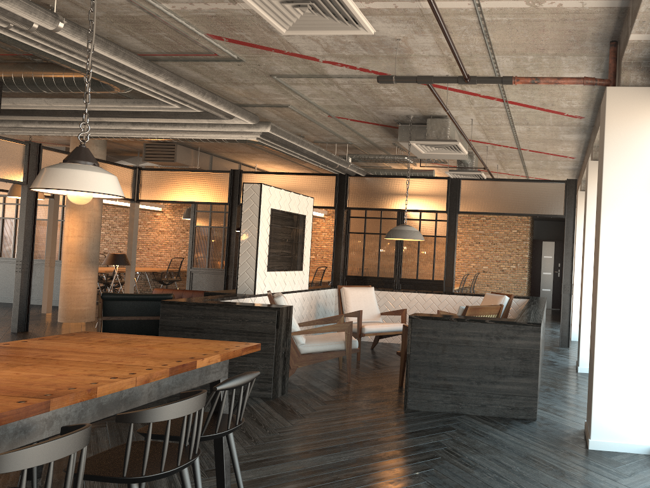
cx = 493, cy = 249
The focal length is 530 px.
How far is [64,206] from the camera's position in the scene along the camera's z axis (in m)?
10.9

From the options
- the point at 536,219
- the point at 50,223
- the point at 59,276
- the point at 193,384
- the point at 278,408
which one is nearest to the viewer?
the point at 193,384

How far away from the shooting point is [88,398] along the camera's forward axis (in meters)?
1.95

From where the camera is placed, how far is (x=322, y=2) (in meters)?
3.04

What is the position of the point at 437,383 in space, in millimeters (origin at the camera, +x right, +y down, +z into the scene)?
(-474, 1169, 4607)

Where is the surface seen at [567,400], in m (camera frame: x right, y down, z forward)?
(0.74, 1.49, 5.21)

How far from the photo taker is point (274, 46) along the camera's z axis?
4557 mm

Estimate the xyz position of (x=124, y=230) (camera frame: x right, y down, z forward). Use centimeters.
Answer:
(-1034, -52, 1484)

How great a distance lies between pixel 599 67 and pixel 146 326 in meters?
5.70

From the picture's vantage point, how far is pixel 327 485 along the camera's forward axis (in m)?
3.04

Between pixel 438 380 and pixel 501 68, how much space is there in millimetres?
2856

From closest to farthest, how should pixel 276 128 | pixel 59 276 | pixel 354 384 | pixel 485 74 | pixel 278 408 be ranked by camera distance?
pixel 278 408 < pixel 485 74 < pixel 354 384 < pixel 276 128 < pixel 59 276

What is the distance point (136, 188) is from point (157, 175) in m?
0.45

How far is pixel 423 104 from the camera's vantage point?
19.9 feet

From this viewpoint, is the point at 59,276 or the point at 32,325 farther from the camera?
the point at 59,276

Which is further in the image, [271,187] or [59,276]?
[59,276]

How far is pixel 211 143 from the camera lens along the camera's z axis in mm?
8940

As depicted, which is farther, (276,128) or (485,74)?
(276,128)

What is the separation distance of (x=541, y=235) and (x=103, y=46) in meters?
13.1

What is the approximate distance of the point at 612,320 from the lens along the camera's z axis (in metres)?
3.87

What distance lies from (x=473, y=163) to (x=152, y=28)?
194 inches

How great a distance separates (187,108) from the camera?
17.6 ft

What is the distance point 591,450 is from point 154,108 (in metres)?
5.33
